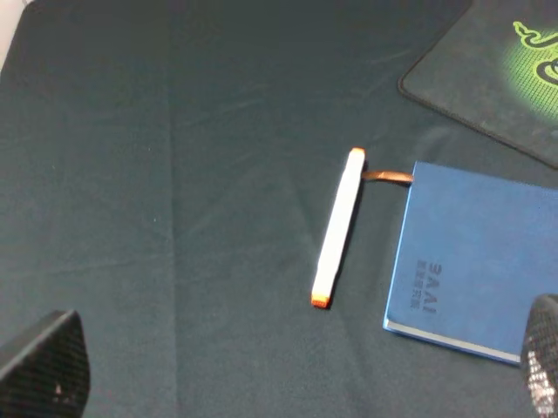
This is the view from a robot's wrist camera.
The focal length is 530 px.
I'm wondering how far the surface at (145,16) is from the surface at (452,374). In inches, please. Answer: Around 19.0 inches, point to point.
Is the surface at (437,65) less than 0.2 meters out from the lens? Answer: no
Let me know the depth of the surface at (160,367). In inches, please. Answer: Roughly 14.8 inches from the viewpoint.
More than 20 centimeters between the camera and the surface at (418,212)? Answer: yes
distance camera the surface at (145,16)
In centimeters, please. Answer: Close to 59.3 centimeters.
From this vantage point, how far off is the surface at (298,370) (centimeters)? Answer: Depth: 37.4 centimeters.
